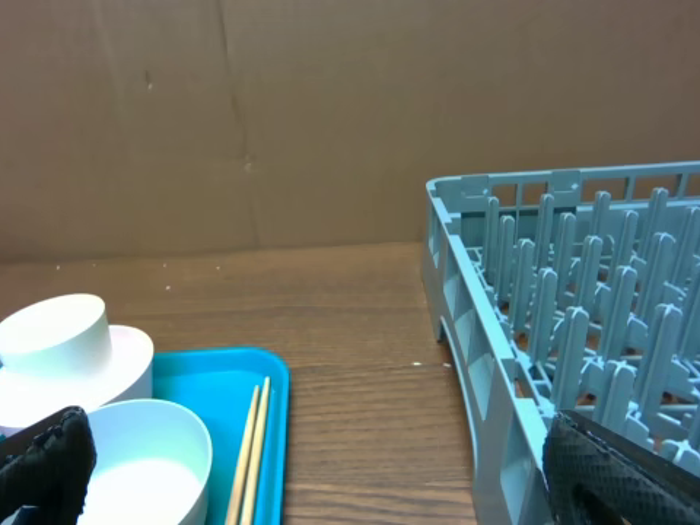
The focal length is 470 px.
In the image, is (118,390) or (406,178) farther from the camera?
(406,178)

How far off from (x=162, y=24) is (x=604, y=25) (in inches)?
19.25

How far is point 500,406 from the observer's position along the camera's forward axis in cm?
23.7

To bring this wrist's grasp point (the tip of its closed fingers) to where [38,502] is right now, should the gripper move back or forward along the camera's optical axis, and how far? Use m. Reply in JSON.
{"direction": "back", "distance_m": 0.019}

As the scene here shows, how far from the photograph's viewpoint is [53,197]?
2.013 ft

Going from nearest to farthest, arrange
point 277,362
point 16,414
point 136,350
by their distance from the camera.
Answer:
1. point 16,414
2. point 136,350
3. point 277,362

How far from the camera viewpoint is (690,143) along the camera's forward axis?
586 millimetres

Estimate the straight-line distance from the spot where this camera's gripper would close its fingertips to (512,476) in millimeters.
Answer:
164

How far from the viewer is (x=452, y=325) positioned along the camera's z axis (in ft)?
1.201

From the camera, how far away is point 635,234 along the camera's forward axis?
47.6 cm

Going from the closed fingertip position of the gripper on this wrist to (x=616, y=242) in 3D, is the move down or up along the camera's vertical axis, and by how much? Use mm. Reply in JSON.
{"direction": "up", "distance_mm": 54}

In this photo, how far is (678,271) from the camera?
0.477 meters

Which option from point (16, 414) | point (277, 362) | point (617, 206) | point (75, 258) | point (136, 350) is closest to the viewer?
point (16, 414)

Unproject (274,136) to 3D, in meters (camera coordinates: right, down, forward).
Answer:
(-0.093, -0.156, 0.578)

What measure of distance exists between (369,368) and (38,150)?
51.6 cm

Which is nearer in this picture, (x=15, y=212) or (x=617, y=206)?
(x=617, y=206)

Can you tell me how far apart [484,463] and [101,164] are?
22.34 inches

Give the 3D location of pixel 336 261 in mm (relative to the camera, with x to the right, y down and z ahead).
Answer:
(-19, -1, 597)

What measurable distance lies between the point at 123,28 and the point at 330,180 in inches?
11.74

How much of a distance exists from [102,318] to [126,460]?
0.099m

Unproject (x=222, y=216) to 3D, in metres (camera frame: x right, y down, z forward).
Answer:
(-0.172, -0.062, 0.625)

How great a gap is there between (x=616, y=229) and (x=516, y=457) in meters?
0.353

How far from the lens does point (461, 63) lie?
1.783 ft

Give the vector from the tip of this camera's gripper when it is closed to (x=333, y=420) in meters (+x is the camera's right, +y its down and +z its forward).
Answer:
(-0.006, 0.083, 0.256)

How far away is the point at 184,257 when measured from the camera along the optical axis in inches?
25.12

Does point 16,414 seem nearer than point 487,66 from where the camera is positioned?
Yes

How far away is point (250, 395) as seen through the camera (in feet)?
1.228
